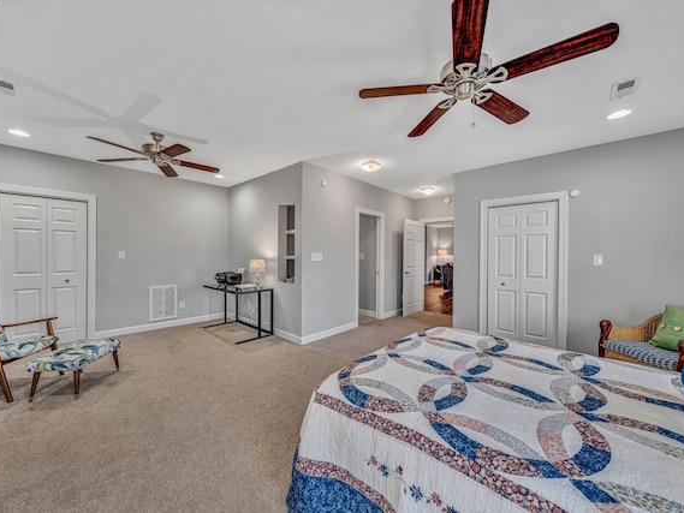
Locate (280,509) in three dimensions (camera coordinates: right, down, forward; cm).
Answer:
(-31, 126, 141)

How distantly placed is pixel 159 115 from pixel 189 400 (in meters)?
2.56

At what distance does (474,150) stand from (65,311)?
563 cm

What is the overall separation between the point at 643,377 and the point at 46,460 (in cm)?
341

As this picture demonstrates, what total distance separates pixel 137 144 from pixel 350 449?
3763 millimetres

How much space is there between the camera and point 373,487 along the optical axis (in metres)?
1.10

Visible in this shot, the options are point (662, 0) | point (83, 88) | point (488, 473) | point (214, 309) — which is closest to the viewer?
point (488, 473)

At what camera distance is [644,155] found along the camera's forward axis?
120 inches

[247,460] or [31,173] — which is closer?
[247,460]

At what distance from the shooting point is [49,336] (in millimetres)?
2685

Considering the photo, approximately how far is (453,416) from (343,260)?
134 inches

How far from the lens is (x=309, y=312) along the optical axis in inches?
157

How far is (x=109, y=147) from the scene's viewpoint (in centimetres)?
327

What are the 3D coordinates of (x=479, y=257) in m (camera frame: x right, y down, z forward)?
(1.90, 0.01, 4.06)

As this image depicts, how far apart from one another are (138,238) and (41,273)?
1.16 metres

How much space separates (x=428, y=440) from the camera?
1.04 meters

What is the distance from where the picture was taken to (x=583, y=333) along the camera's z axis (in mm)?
3380

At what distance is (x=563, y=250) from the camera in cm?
347

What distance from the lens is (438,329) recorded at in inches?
92.6

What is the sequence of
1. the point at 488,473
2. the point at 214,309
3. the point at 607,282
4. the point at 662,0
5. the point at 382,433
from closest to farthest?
1. the point at 488,473
2. the point at 382,433
3. the point at 662,0
4. the point at 607,282
5. the point at 214,309

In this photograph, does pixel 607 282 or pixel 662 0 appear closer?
pixel 662 0

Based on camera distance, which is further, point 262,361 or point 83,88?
point 262,361

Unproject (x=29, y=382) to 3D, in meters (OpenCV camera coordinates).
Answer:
(-2.97, 1.20, 2.57)
